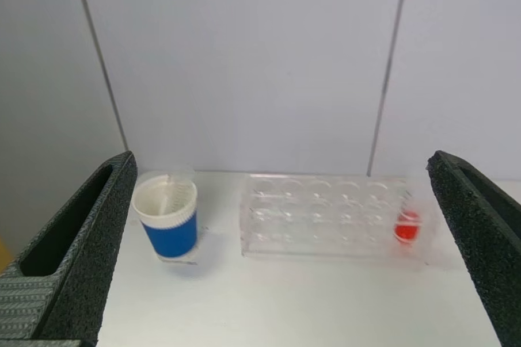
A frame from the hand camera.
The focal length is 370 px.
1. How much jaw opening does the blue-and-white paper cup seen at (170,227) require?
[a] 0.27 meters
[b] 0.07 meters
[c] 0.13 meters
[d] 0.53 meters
b
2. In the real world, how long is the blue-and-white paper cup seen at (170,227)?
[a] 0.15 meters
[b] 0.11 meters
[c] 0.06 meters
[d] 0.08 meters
b
